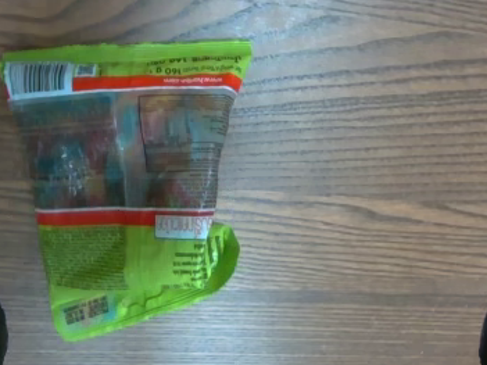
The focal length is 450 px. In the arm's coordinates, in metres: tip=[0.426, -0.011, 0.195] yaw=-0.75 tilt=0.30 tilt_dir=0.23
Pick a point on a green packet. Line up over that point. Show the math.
Green packet: pixel (121, 106)
Spot straight below the gripper: (186, 168)
Error right in the picture ≈ -0.034 m
Error up in the picture ≈ 0.032 m
Picture right, in the arm's axes = (cos(yaw), sin(yaw)) = (cos(-0.75), sin(-0.75)) = (0.732, -0.682)
Picture up, in the arm's axes = (-sin(yaw), cos(yaw)) = (0.682, 0.732)
Move = error right * picture right + error up * picture up = -0.034 * (0.732, -0.682) + 0.032 * (0.682, 0.732) = (-0.003, 0.047) m
Target = tip + move = (0.426, -0.011) + (-0.003, 0.047) = (0.423, 0.036) m
Length of the move = sqrt((-0.003)^2 + 0.047^2) = 0.047 m
Lined up before moving (within 0.02 m)? 0.047 >= 0.02, so no
